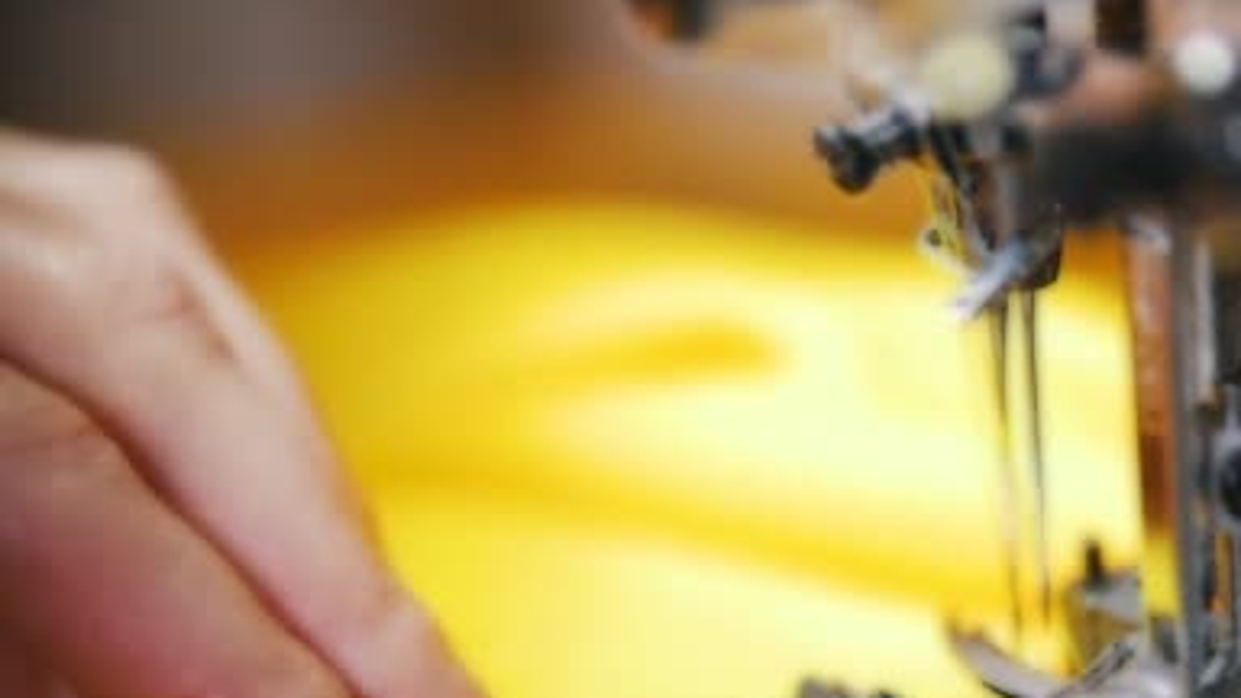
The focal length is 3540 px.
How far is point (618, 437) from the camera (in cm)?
33.9
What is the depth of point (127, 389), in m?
0.270
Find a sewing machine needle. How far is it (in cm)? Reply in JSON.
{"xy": [1035, 457], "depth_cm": 25.1}
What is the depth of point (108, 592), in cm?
25.3
